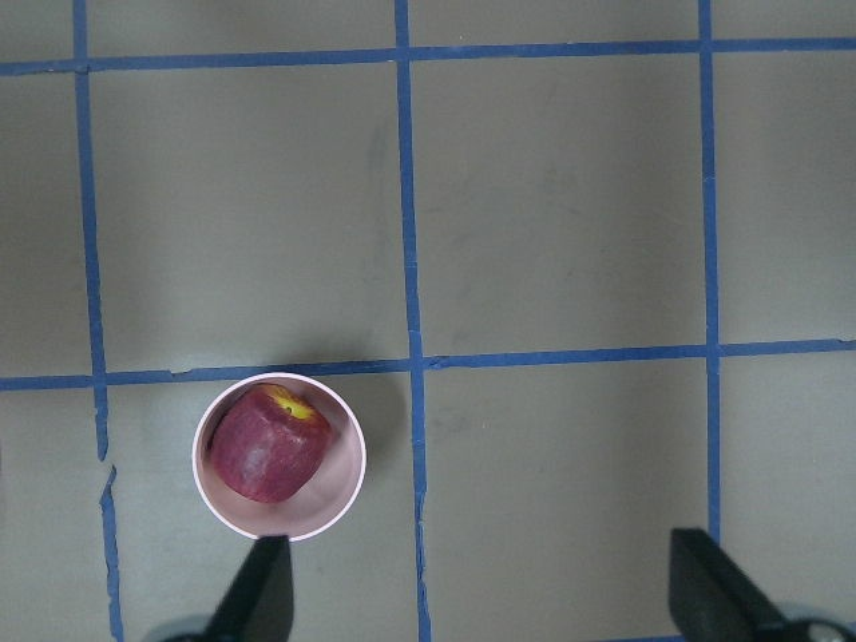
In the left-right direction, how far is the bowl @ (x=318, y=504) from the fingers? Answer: left 3.9 inches
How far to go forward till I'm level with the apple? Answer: 10.7 inches
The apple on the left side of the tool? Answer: yes
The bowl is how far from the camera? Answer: 18.7 inches
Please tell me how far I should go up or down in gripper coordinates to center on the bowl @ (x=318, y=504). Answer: down 4.5 inches
